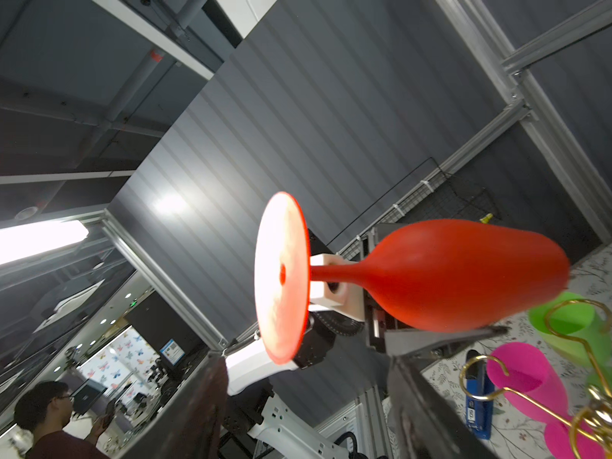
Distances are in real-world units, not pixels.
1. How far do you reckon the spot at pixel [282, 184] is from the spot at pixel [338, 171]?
154 mm.
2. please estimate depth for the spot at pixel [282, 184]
703 mm.
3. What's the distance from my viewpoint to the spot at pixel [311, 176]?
691 mm.
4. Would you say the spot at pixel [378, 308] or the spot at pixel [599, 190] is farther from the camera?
The spot at pixel [599, 190].
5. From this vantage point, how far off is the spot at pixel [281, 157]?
688 mm.
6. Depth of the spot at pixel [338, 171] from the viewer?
682 mm.
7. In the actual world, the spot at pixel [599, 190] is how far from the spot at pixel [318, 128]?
693 mm.
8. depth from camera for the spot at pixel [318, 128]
664 mm.
